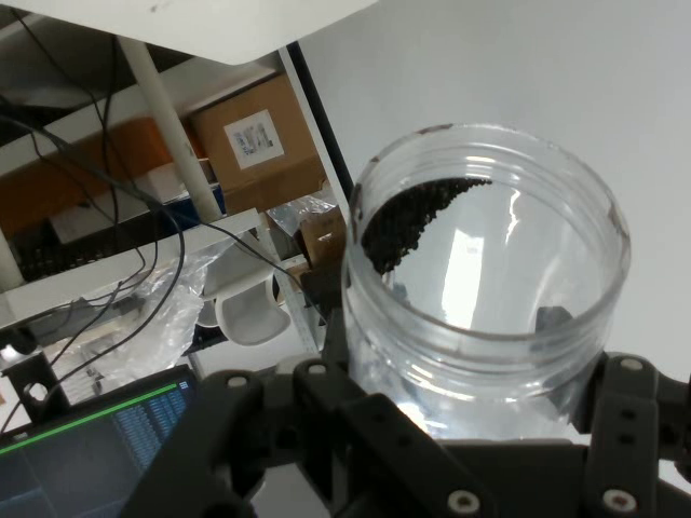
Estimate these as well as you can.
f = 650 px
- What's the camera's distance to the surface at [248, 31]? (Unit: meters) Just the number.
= 0.671
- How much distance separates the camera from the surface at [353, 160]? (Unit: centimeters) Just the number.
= 108.4
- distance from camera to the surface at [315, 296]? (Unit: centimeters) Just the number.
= 177.4
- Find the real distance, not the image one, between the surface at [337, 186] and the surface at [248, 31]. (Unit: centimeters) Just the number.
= 37.1
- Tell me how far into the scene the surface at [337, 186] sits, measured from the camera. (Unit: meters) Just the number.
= 1.012
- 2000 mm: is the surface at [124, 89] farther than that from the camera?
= no
